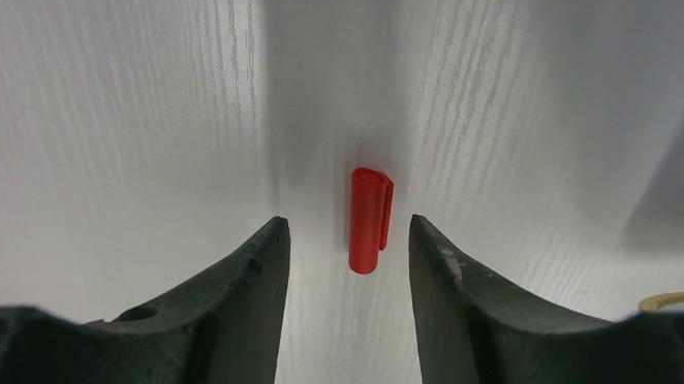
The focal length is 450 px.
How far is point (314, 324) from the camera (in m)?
0.194
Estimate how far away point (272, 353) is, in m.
0.113
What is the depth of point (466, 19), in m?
0.127
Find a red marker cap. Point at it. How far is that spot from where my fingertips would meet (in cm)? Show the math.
Where the fingertips would meet: pixel (347, 226), depth: about 14.9 cm
Red marker cap: pixel (372, 184), depth: about 14.9 cm
Ahead = object depth - fingertip depth = 14.9 - 14.9 = 0.0 cm
Right of the fingertips: about 0.8 cm
Down from the fingertips: about -1.4 cm
Distance = sqrt(ahead^2 + right^2 + down^2) = sqrt(0.0^2 + 0.8^2 + (-1.4)^2) = 1.6 cm
